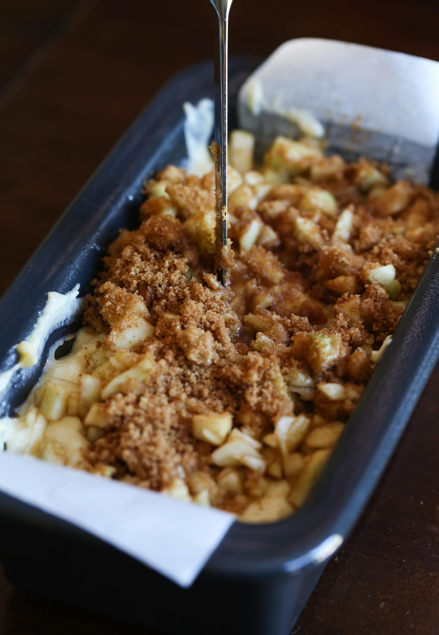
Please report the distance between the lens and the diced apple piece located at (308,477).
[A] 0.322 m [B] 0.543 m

[A]

